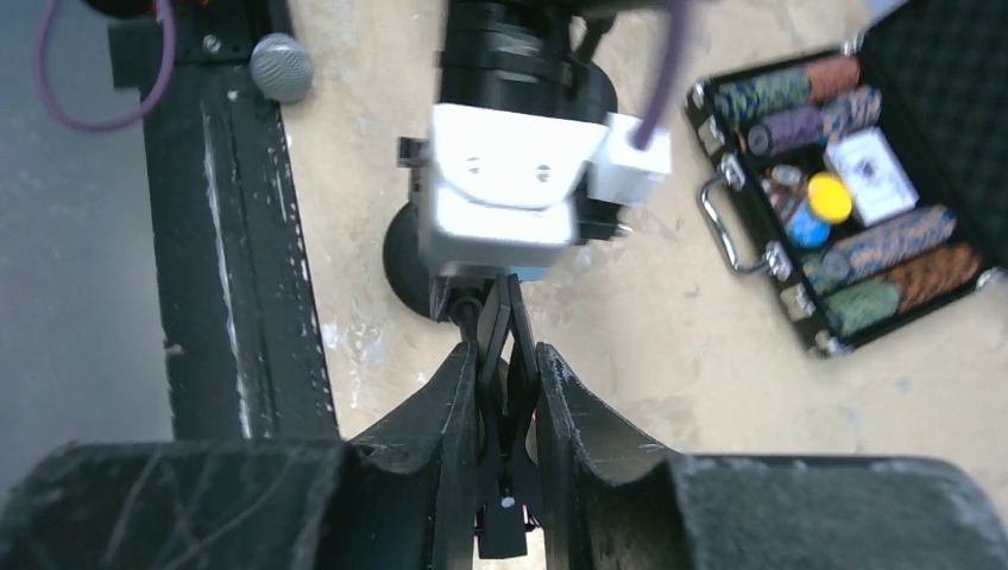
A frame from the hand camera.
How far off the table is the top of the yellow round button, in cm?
around 2.9 cm
